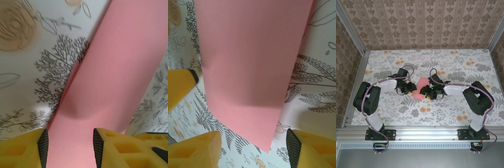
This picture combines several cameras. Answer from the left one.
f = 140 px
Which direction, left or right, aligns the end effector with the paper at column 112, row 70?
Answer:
right
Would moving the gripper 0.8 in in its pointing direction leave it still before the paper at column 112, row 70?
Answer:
yes
